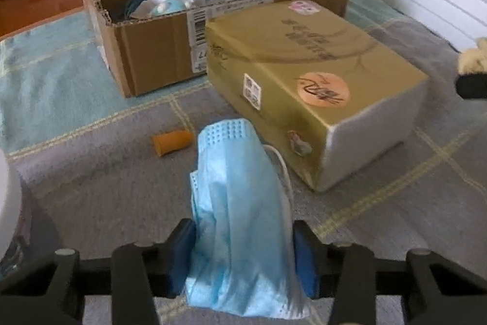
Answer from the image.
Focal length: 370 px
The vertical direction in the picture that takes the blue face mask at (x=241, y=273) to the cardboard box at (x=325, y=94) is up.
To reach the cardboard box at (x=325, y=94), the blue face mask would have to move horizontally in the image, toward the right.
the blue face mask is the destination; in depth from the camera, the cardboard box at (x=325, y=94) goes closer
